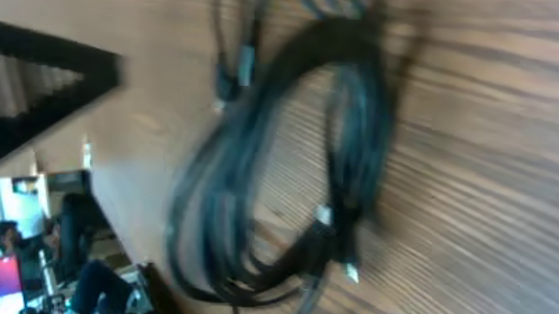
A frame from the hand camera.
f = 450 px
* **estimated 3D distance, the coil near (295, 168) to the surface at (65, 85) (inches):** 5.6
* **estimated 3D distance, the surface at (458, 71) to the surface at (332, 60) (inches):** 2.6
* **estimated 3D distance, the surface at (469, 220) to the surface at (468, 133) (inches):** 1.4
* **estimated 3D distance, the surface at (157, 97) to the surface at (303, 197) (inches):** 10.8
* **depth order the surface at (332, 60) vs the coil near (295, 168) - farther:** coil near (295, 168)
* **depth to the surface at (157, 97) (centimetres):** 48.6
